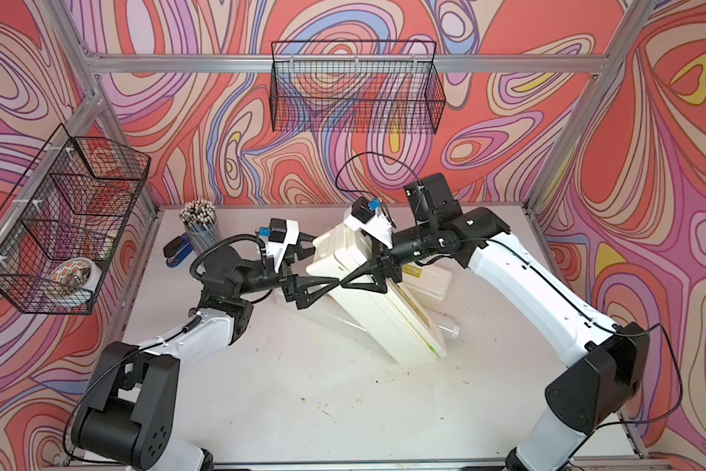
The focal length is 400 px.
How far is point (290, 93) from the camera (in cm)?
99.6
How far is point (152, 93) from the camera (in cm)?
97.9
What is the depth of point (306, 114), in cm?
103.2
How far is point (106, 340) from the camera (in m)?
1.003
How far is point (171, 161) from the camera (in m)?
1.137
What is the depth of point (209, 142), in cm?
109.6
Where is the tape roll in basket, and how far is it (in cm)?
(81, 273), 74.3 cm
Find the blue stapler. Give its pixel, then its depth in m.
(175, 249), 1.066 m
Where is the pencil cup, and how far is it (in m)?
(198, 218), 0.950 m
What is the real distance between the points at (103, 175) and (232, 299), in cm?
59.6
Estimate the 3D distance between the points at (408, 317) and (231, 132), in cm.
68.7
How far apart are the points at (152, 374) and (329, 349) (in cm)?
53.1
